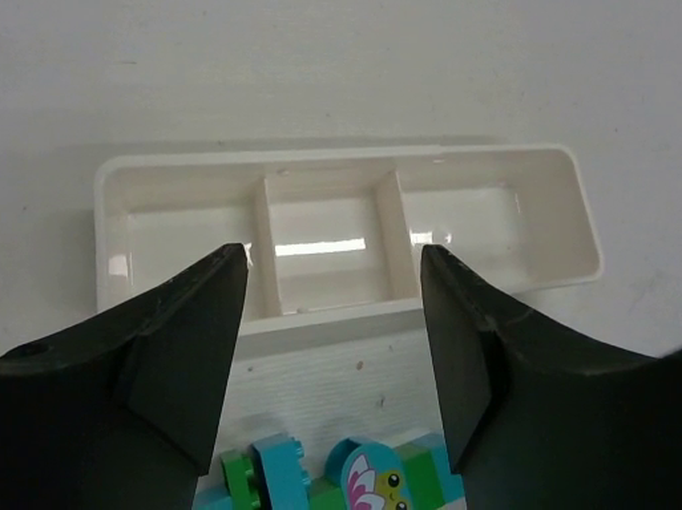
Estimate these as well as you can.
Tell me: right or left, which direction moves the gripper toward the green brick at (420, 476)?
right
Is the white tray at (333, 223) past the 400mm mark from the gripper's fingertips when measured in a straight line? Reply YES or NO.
NO
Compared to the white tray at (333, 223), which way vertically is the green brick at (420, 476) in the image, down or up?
down
